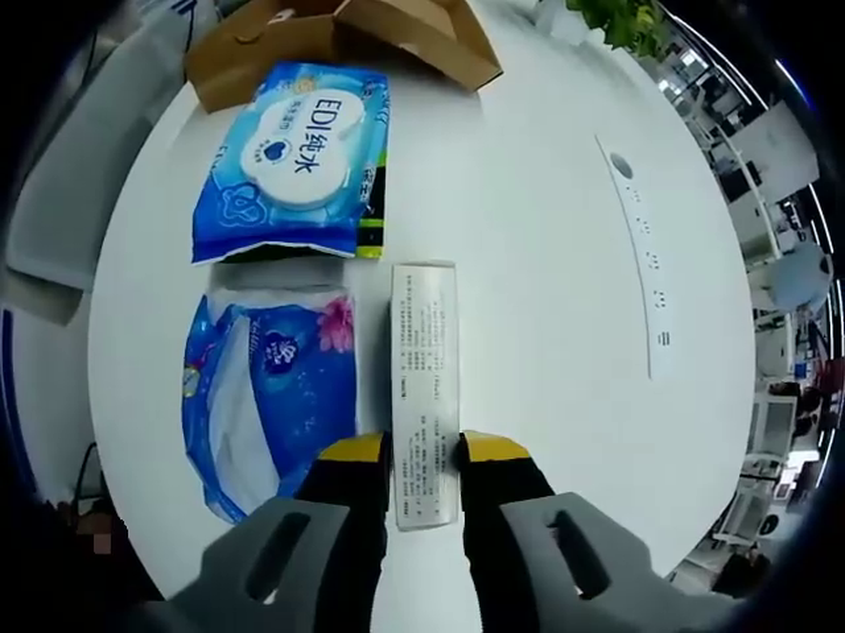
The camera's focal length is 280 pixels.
Where should a highlight box go to cover the tissue pack, right or left? left
If this photo were printed on thin paper and viewed from the printed side, on which side would the tissue pack be: left or right? left
